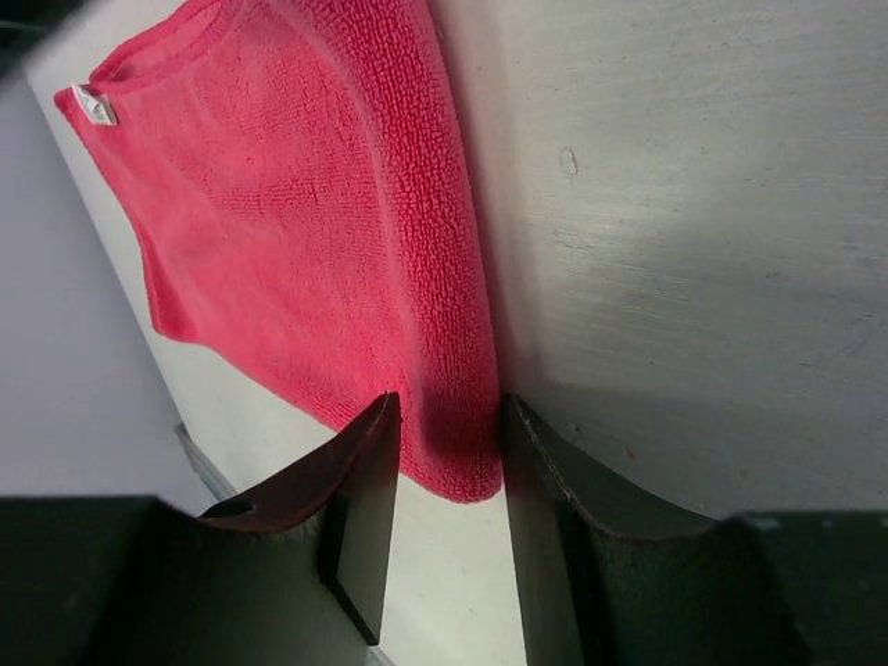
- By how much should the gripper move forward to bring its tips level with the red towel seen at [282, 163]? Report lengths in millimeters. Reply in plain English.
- The gripper's remaining advance to be level with the red towel seen at [282, 163] is 69 mm.
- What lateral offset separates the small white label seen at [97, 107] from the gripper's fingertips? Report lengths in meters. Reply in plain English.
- For the fingers to line up with the small white label seen at [97, 107], the hand should shift 0.173 m left.
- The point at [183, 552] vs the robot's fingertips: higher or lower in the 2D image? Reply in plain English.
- The point at [183, 552] is lower in the 2D image.
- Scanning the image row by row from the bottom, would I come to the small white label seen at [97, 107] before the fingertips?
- No.
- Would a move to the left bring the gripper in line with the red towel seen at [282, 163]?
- yes
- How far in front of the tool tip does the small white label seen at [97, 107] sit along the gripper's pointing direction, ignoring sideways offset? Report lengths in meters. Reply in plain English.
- The gripper's remaining advance to be level with the small white label seen at [97, 107] is 0.174 m.
